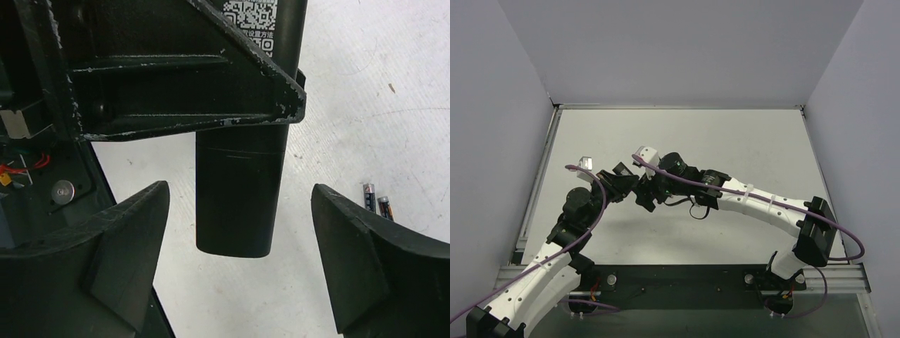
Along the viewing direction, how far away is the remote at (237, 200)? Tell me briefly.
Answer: Close to 141 mm.
